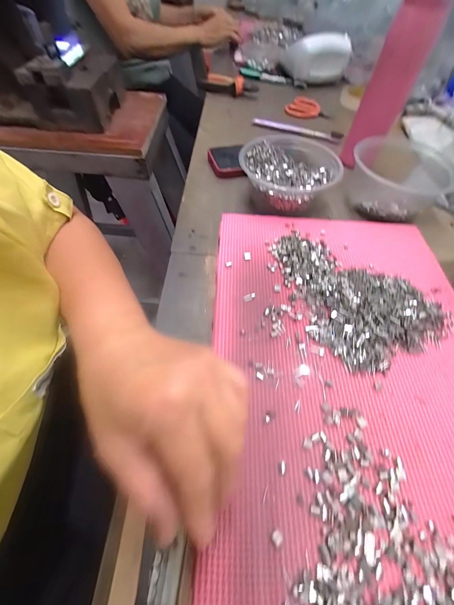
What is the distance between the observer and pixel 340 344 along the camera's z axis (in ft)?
0.782

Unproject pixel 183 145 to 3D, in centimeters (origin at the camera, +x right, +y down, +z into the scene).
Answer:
(-17.3, -62.7, 99.7)

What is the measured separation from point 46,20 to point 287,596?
0.856 metres

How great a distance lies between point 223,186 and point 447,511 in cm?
43.5

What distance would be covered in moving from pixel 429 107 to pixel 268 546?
78.4cm

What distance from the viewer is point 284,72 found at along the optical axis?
67.3 centimetres

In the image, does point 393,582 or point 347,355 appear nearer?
point 393,582

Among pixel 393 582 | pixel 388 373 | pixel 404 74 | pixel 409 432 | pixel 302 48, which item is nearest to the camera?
pixel 393 582

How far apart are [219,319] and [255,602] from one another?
0.193 metres

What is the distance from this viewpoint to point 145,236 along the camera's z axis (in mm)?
691

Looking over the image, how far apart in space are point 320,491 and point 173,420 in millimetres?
133

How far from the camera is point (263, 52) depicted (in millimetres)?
714

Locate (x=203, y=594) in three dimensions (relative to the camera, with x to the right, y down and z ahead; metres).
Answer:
(-0.014, 0.174, 0.149)

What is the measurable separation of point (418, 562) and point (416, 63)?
0.547 meters

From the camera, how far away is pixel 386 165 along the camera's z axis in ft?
1.323

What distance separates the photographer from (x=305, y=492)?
0.177 m

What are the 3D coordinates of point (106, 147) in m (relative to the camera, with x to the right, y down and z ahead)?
(-0.257, -0.332, 0.535)

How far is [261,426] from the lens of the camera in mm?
198

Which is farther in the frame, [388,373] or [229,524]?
[388,373]

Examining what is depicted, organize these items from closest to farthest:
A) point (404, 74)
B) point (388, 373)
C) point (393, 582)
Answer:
point (393, 582), point (388, 373), point (404, 74)

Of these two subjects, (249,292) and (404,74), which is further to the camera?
(404,74)

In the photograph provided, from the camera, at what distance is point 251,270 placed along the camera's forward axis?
0.287 metres

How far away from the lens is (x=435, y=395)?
0.726 feet
